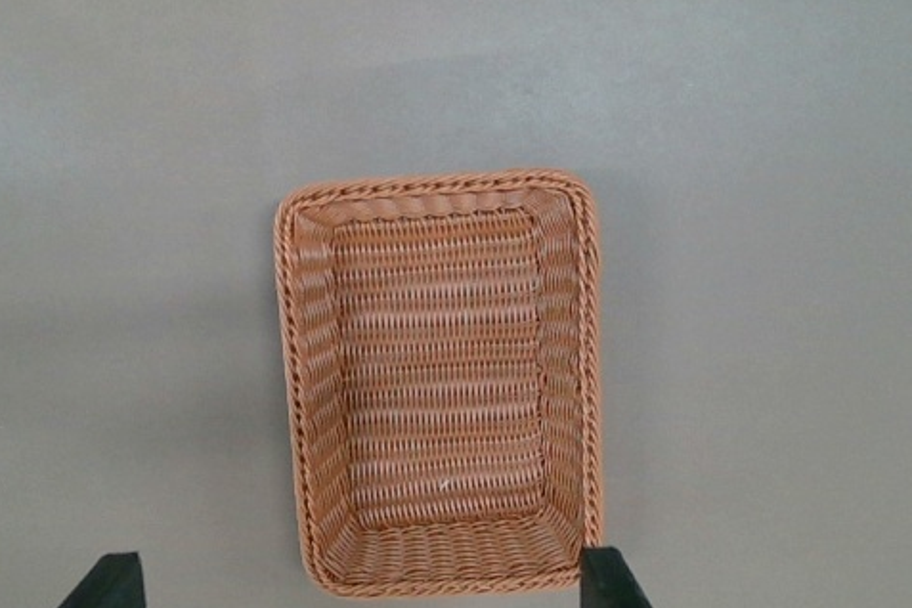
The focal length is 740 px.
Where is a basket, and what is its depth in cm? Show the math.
Pixel: (438, 295)
Edges: (432, 177), (456, 593)
Span in pixels = √((456 - 432)² + (593 - 177)²) = 417 px
True span ≈ 33.1 cm
Distance = focal length · true span / span in pixels = 740 · 33.1 / 417 = 58.7 cm
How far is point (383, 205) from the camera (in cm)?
59.4
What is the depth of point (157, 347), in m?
0.642
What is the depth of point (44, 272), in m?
0.635
